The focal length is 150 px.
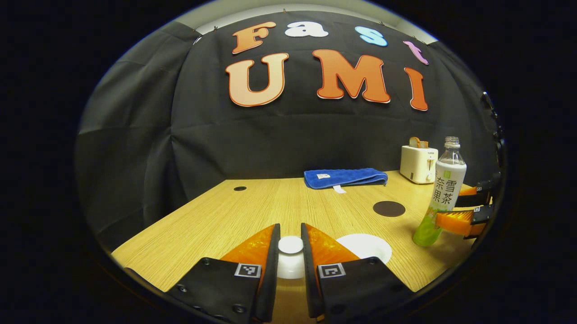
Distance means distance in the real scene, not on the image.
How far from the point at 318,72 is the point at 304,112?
23.1cm

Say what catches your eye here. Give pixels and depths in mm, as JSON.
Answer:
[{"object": "lid", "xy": [291, 245], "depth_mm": 103}]

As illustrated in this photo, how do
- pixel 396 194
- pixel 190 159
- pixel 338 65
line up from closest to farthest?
pixel 396 194, pixel 338 65, pixel 190 159

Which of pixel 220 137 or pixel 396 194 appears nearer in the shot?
pixel 396 194

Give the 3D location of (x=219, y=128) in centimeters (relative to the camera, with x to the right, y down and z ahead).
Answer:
(-32.4, -18.9, 60.1)

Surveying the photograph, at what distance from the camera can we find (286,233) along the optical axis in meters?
0.276

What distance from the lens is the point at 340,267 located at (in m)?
0.061

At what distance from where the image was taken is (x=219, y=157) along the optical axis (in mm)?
646

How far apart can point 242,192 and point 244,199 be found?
0.074 metres

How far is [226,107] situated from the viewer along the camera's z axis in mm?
572

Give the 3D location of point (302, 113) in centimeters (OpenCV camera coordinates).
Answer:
(5.8, -25.0, 58.1)

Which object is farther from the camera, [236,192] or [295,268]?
[236,192]

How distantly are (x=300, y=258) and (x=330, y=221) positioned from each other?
0.253 m

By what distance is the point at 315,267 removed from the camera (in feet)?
0.226

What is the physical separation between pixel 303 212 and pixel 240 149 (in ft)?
1.456

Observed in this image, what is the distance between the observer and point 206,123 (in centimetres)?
58.2

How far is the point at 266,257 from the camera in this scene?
3.22 inches

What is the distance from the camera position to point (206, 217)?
31.9cm
